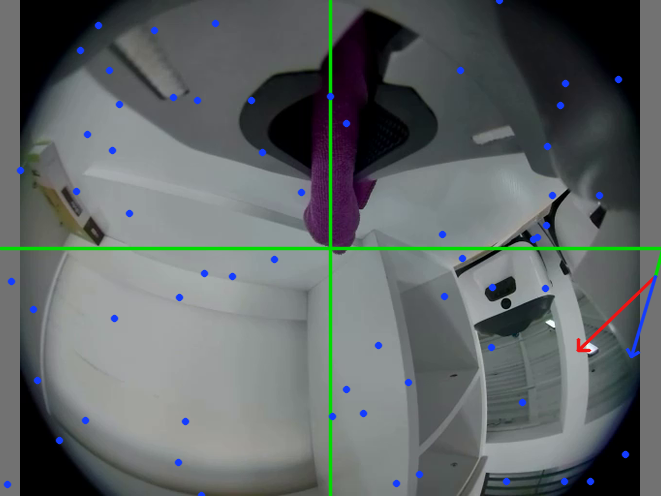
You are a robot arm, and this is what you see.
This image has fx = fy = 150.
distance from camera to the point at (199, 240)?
Roughly 15.6 cm.
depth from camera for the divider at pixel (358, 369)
Roughly 14.1 cm.
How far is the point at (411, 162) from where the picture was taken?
Roughly 6.6 cm.
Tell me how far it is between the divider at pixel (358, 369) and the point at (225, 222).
Roughly 22.2 cm.
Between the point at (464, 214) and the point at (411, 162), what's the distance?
Roughly 17.3 cm.
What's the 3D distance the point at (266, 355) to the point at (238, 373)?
Roughly 6.6 cm.
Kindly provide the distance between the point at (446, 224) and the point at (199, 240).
Roughly 34.4 cm.
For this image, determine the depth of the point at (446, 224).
Roughly 18.0 cm.
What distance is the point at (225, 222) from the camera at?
Roughly 13.8 cm.
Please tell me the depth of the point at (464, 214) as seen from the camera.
Roughly 16.2 cm.
